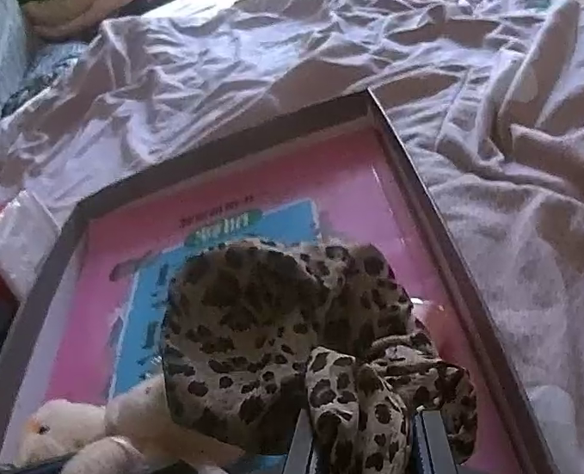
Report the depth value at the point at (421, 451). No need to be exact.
Its depth is about 4 in.
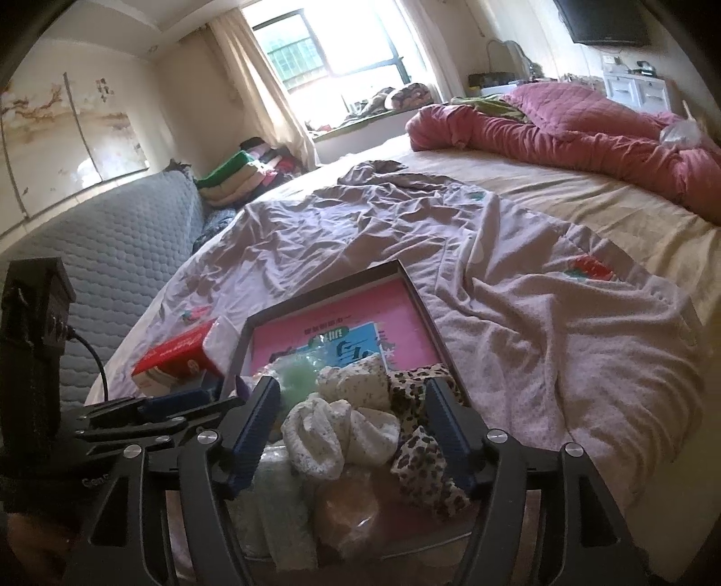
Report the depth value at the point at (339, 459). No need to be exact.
Its depth is about 5 in.
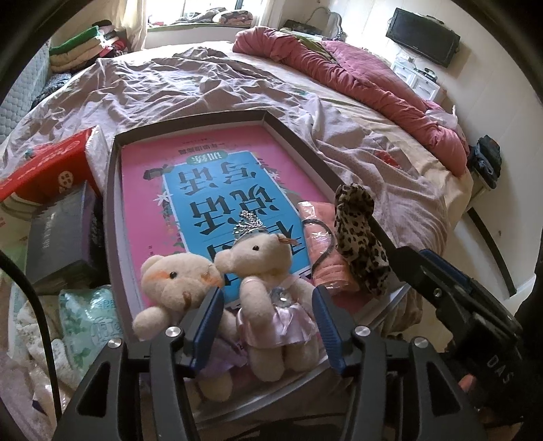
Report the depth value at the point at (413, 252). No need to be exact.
Its depth is about 4 in.
